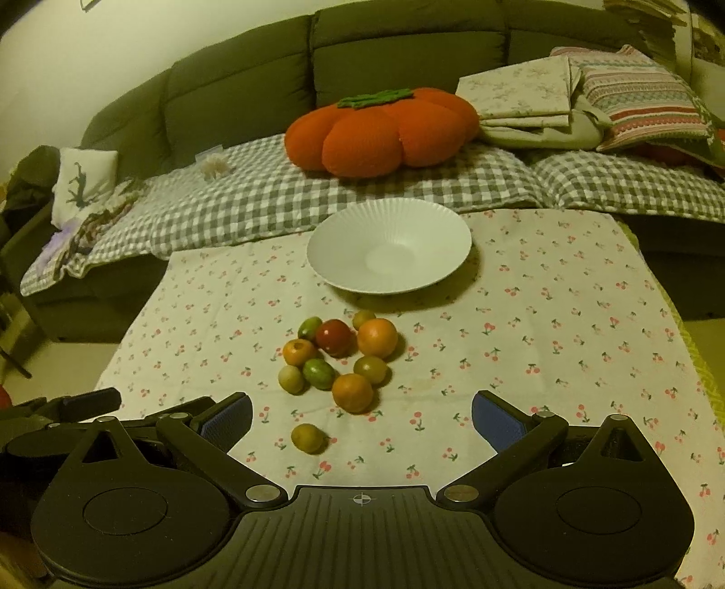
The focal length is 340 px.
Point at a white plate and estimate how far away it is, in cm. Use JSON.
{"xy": [384, 246], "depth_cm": 47.8}
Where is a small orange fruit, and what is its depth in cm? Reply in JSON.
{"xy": [351, 389], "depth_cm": 29.7}
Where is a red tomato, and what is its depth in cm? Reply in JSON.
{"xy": [333, 336], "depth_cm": 34.9}
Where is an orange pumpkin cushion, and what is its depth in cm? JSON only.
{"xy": [363, 136], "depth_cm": 47.2}
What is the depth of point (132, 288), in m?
0.701
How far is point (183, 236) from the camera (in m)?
0.589
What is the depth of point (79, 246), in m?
0.715
